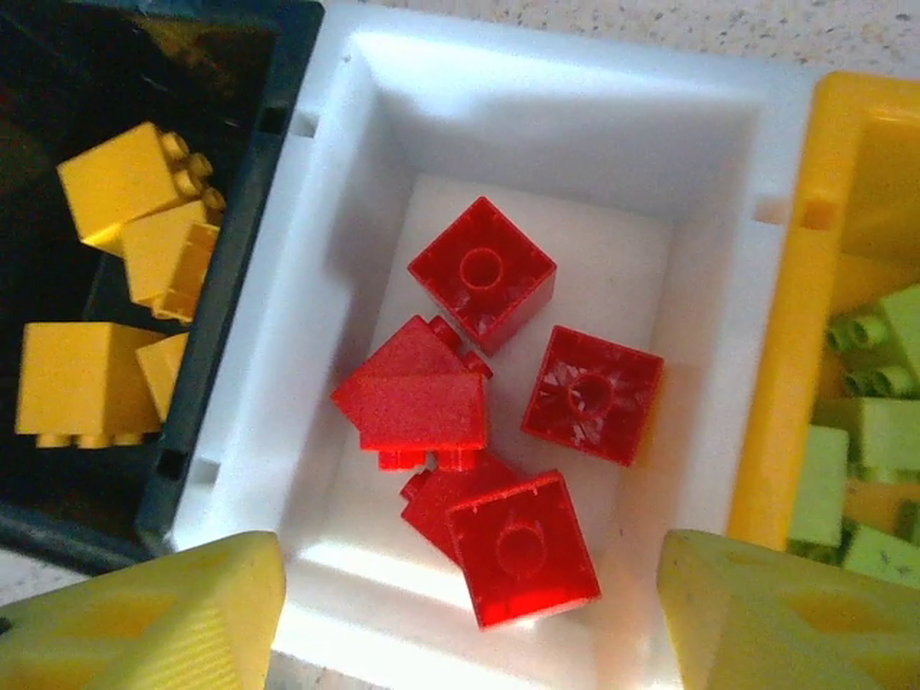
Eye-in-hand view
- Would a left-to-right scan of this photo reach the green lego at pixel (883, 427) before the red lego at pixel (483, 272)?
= no
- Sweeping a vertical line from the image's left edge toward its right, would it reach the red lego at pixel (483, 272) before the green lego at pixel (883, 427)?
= yes
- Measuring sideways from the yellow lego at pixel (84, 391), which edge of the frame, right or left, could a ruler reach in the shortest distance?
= left
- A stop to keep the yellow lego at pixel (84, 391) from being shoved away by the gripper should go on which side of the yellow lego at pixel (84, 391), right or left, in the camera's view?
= left
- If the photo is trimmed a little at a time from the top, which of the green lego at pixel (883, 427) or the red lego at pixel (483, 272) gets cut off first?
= the red lego
